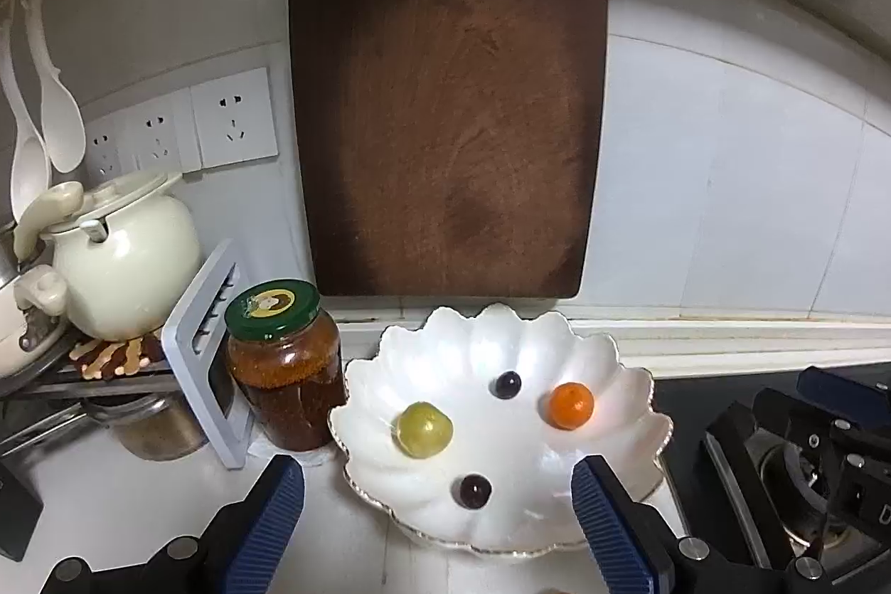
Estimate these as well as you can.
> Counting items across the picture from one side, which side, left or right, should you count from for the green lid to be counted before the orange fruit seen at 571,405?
left
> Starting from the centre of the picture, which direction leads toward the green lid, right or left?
left
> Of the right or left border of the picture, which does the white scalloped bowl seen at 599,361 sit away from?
left
